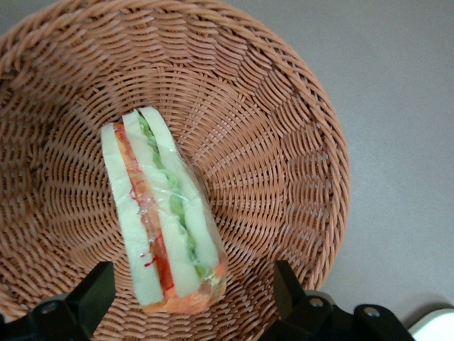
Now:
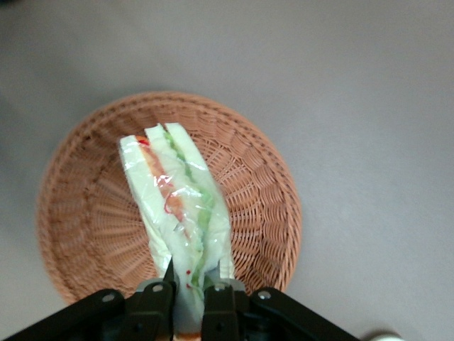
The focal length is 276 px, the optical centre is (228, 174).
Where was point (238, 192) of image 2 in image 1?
[251, 145]
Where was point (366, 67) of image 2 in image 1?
out of view
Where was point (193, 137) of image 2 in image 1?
[180, 71]
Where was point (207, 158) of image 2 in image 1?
[204, 99]
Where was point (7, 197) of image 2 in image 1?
out of view
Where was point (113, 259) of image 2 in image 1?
[83, 254]
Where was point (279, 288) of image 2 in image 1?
[322, 269]
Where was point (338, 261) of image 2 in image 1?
[382, 225]
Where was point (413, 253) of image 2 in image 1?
out of view
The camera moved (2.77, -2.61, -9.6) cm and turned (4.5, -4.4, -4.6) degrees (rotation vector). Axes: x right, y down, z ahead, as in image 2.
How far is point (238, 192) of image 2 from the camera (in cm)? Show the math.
In image 1: (251, 145)
Lens distortion: small
With the camera's turn undone = (251, 145) rotated by (-4.5, 4.4, 4.6) degrees = (274, 169)
Parallax in x = 274 - 238 = 36 px
Pixels from centre = 274 - 228 = 46 px
Depth = (focal length * move right - pixels from centre * move ahead) / parallax = (276 * 2.77 - 46 * (-9.6)) / 36 = (764.52 - (-441.6)) / 36 = 1206.12 / 36 = 33.5 cm
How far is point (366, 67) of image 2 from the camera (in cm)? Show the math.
In image 1: out of view, so can't triangulate
Depth by eye ≈ 32.2 cm
